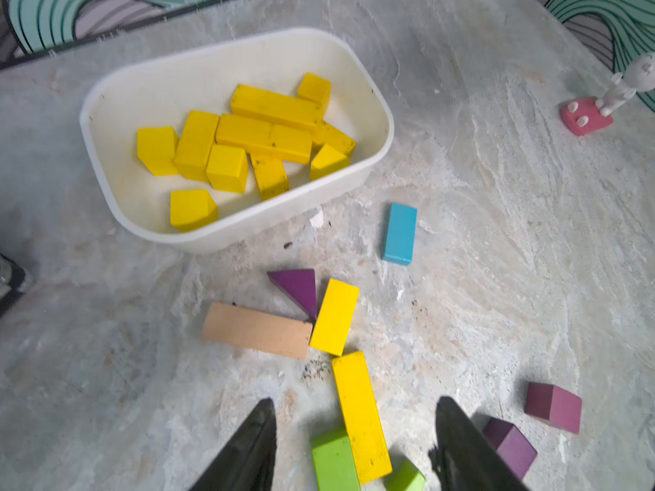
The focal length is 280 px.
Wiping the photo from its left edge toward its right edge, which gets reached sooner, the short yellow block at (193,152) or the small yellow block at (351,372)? the short yellow block
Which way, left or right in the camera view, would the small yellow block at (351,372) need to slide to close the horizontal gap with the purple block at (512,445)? right
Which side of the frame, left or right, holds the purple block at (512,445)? right
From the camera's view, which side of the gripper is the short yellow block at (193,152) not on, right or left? right
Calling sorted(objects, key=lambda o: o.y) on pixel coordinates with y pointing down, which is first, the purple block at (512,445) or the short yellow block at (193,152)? the short yellow block
